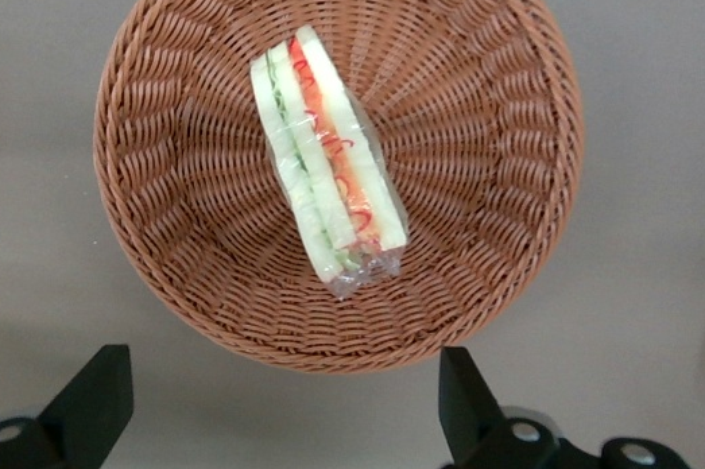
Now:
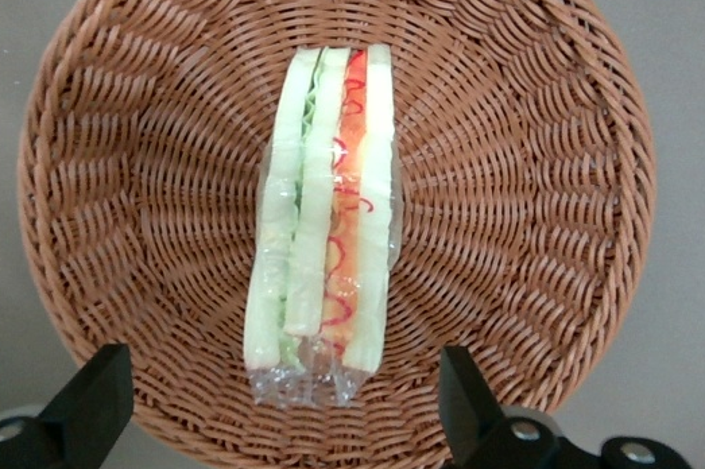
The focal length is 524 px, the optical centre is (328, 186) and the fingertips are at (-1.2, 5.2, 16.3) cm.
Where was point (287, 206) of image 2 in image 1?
[298, 172]
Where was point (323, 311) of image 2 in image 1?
[353, 225]
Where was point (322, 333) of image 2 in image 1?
[359, 238]
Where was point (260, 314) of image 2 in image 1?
[315, 247]
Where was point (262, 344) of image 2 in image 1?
[325, 264]
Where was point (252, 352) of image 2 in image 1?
[322, 271]
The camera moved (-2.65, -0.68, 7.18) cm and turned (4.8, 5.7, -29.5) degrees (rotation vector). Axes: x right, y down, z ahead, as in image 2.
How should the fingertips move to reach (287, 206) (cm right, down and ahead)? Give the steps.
In image 1: (298, 172)
Lens distortion: small
Without the rotation = (298, 172) rotated by (-4.8, -5.7, 29.5) degrees = (247, 188)
Disparity in x = 247 − 287 = -40 px
Pixels from centre = 247 − 328 = -81 px
Depth = (focal length × move right − pixels from centre × move ahead) / disparity = (524 × (-2.65) − (-81) × 7.18) / (-40) = (-1388.6 − (-581.58)) / (-40) = -807.02 / (-40) = 20.2 cm
Right of the camera = (x − centre x) × depth / focal length = (287 − 328) × 20.2 / 524 = -1.6 cm
Down from the camera = (y − centre y) × depth / focal length = (206 − 186) × 20.2 / 524 = 0.8 cm
Offset = (right, down, depth) − fingertips = (-1.6, 0.8, 20.2) − (-1.2, 5.2, 16.3) = (-0.4, -4.4, 3.9) cm
Between the fingers? no
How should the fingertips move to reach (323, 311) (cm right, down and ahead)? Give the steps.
In image 1: (353, 225)
Lens distortion: small
Without the rotation = (353, 225) rotated by (-4.8, -5.7, 29.5) degrees = (269, 262)
Disparity in x = 269 − 323 = -54 px
Pixels from centre = 269 − 328 = -59 px
Depth = (focal length × move right − pixels from centre × move ahead) / disparity = (524 × (-2.65) − (-59) × 7.18) / (-54) = (-1388.6 − (-423.62)) / (-54) = -964.98 / (-54) = 17.9 cm
Right of the camera = (x − centre x) × depth / focal length = (323 − 328) × 17.9 / 524 = -0.2 cm
Down from the camera = (y − centre y) × depth / focal length = (311 − 186) × 17.9 / 524 = 4.3 cm
Offset = (right, down, depth) − fingertips = (-0.2, 4.3, 17.9) − (-1.2, 5.2, 16.3) = (1.0, -0.9, 1.6) cm
Between the fingers? no
